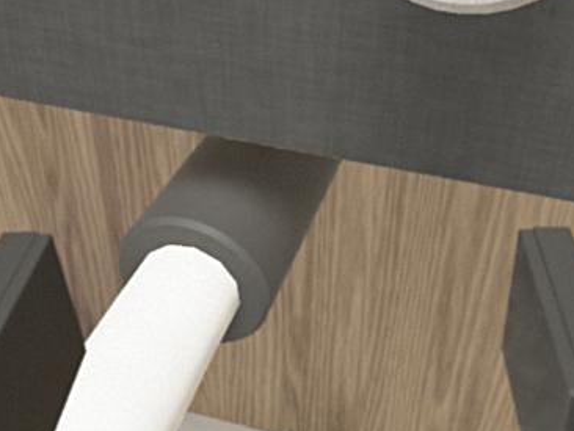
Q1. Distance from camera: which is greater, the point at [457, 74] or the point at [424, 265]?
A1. The point at [424, 265]

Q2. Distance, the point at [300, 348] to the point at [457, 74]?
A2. 1.42 m

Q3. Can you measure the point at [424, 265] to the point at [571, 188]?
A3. 1.12 m

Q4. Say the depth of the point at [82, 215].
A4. 1.64 m

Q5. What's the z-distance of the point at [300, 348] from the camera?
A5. 1.68 m

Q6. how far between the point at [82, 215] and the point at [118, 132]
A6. 0.26 m

